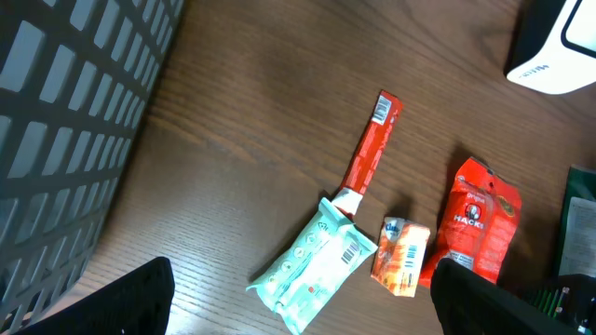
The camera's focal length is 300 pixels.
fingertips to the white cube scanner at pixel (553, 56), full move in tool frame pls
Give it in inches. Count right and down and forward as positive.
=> +11.0, -1.5, +11.1
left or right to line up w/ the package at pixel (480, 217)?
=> right
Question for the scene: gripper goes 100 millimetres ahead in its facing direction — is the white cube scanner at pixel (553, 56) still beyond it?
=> yes
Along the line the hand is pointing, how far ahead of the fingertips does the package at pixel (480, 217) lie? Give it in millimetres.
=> 204
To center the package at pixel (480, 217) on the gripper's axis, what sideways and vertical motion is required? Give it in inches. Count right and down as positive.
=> +7.9, +4.8
